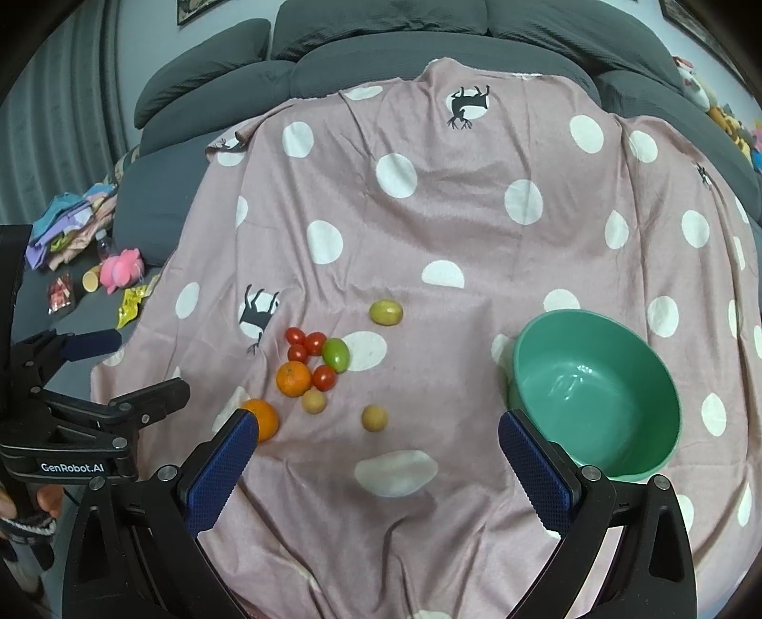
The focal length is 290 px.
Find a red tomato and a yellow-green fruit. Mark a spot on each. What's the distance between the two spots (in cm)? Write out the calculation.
Red tomato: at (324, 377), depth ≈ 32.2 cm
Yellow-green fruit: at (385, 312), depth ≈ 39.8 cm
Offset in the image plane ≈ 10.3 cm
Depth offset = 39.8 − 32.2 = 7.6 cm
Total distance = √(offset in the image plane² + depth offset²) = √(10.3² + 7.6²) = 12.8 cm
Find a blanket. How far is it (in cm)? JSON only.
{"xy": [485, 201], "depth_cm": 39.7}
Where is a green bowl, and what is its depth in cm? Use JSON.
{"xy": [594, 387], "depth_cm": 28.7}
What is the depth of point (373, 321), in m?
0.420
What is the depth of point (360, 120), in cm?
38.6
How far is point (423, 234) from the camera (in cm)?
44.3
